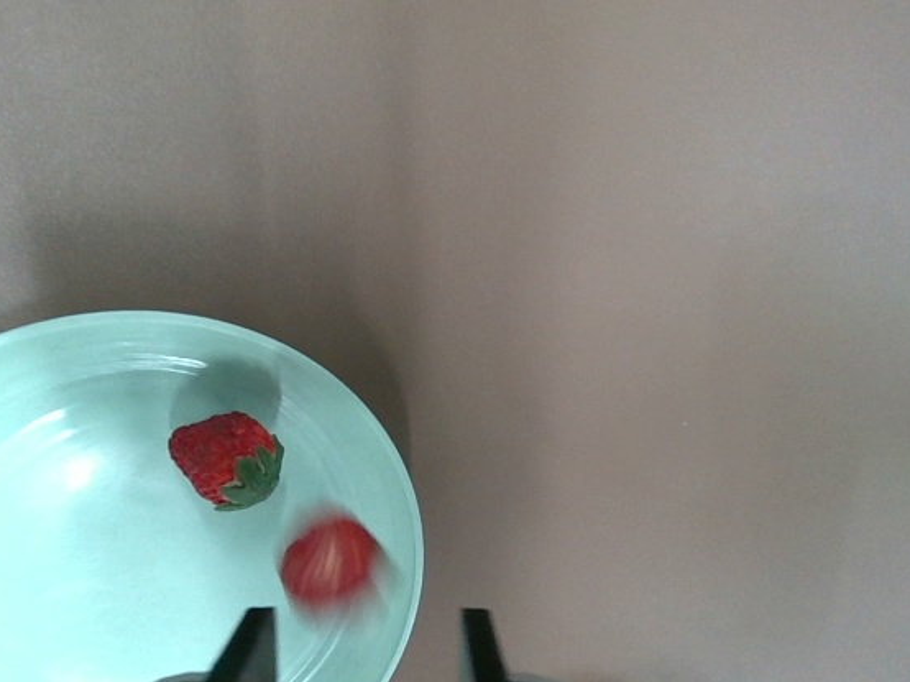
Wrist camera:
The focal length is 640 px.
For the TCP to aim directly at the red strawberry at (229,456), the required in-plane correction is 4.8 cm to the left and 4.1 cm up.
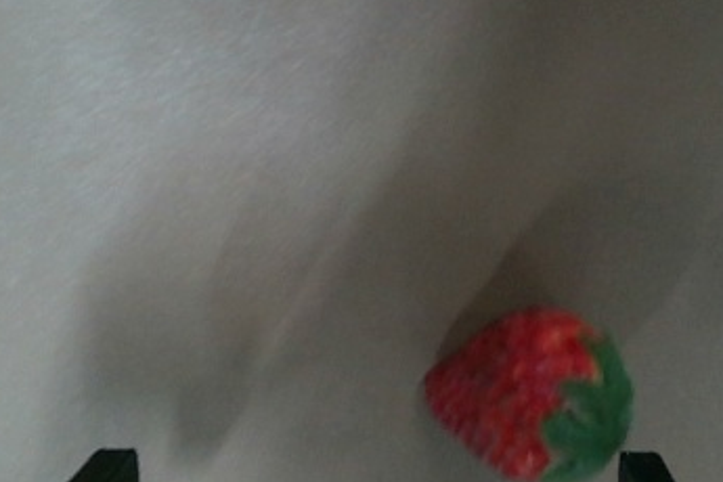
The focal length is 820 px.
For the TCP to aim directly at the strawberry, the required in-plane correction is 2.9 cm to the right and 2.1 cm up.
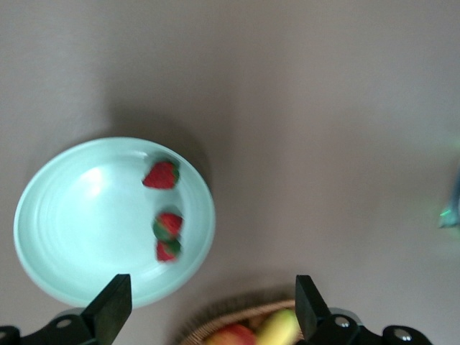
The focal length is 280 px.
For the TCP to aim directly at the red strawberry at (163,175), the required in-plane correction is 6.2 cm to the left and 5.1 cm up.
